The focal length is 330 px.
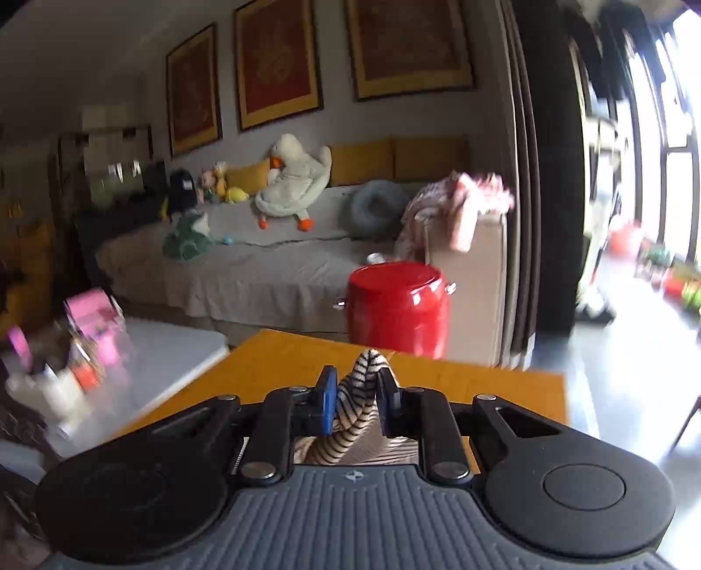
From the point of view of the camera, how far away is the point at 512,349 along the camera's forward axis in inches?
45.76

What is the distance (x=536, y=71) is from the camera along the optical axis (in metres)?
0.89

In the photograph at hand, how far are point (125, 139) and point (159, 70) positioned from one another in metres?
0.73

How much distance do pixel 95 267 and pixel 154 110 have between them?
1.56 m

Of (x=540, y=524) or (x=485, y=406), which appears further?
(x=485, y=406)

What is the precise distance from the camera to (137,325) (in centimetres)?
102.0

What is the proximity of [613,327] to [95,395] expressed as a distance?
2.08m

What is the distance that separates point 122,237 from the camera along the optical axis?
6.890 ft

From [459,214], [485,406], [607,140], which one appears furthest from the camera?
[607,140]

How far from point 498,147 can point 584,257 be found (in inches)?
29.79

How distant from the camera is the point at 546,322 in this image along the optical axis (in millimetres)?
1346

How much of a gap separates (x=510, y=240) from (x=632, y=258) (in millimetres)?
1906

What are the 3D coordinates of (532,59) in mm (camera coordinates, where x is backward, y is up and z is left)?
(-863, 916, -686)

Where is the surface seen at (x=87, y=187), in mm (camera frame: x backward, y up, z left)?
(-2037, 975, 2350)

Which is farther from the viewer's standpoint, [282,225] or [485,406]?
[282,225]

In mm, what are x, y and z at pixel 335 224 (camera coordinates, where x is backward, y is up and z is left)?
(-1693, 387, 101)

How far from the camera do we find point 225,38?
174.4cm

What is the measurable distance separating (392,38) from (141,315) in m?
2.31

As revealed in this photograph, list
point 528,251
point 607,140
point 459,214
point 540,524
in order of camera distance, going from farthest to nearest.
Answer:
point 607,140
point 528,251
point 459,214
point 540,524

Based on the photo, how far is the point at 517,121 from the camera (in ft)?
2.81

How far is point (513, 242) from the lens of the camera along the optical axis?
979 mm

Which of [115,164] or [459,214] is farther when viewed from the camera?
[115,164]

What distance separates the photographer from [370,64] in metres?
1.50
